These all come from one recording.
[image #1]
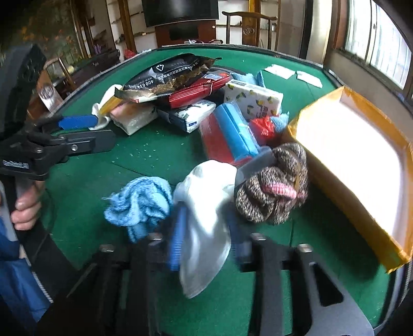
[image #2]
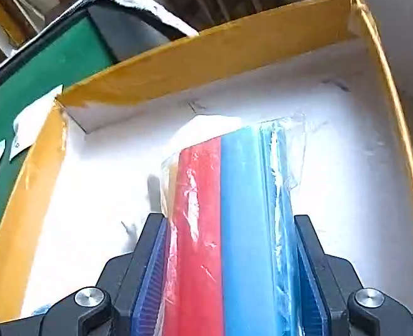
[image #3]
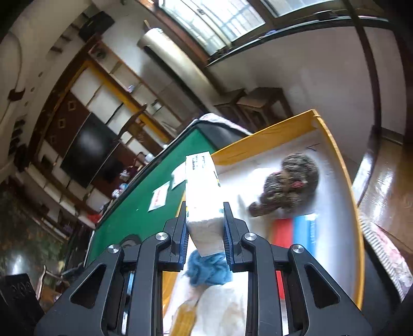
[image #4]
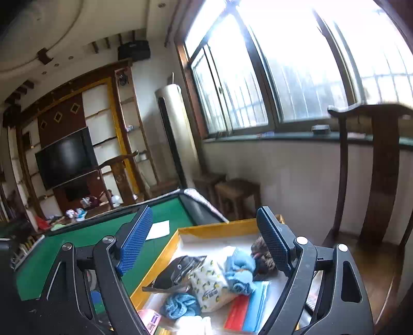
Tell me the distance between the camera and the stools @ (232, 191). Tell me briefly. Depth: 1306 mm.
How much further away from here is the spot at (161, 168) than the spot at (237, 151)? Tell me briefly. Roughly 958 mm farther from the camera.
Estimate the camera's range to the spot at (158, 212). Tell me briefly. 570 mm or so.
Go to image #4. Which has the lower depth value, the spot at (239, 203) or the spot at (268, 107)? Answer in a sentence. The spot at (268, 107) is closest.
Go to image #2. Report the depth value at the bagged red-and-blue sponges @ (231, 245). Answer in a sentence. I'd estimate 105 mm.
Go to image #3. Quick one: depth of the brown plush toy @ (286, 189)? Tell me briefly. About 127 mm.
